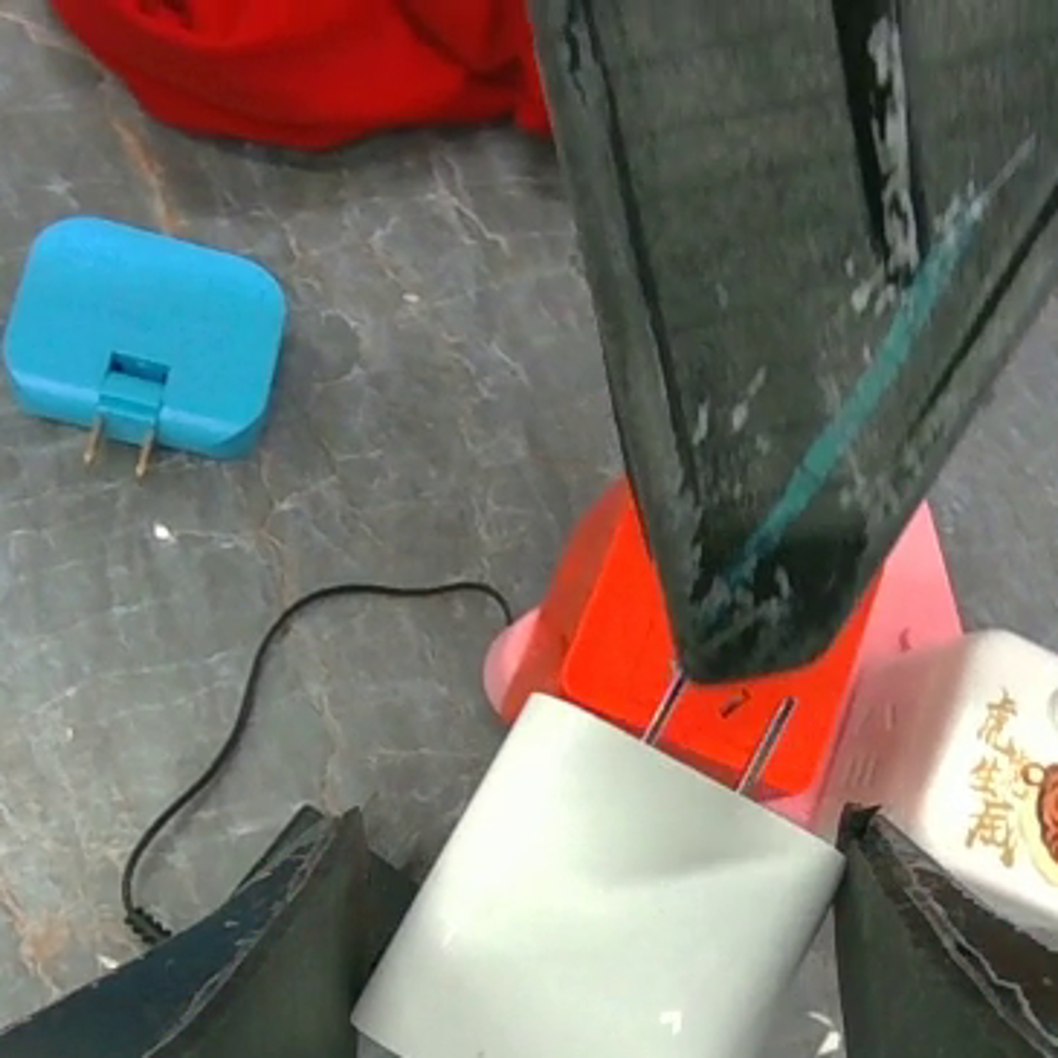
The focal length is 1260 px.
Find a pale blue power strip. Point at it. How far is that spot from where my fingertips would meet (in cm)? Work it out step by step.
Where the fingertips would meet: pixel (606, 841), depth ≈ 15.0 cm
Pale blue power strip: pixel (143, 334), depth ≈ 32.2 cm
Ahead = object depth - fingertip depth = 32.2 - 15.0 = 17.2 cm
Right of the fingertips ≈ -12.1 cm
Down from the fingertips ≈ -11.1 cm
Distance = √(ahead² + right² + down²) = √(17.2² + (-12.1)² + (-11.1)²) = 23.8 cm
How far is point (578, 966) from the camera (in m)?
0.130
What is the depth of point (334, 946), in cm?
11.9
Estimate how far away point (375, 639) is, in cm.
33.2
